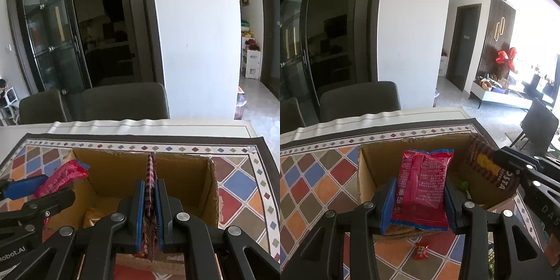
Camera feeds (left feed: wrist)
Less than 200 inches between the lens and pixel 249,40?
yep
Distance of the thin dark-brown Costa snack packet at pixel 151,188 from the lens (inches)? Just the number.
4.5
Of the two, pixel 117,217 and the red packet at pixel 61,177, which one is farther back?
red packet at pixel 61,177
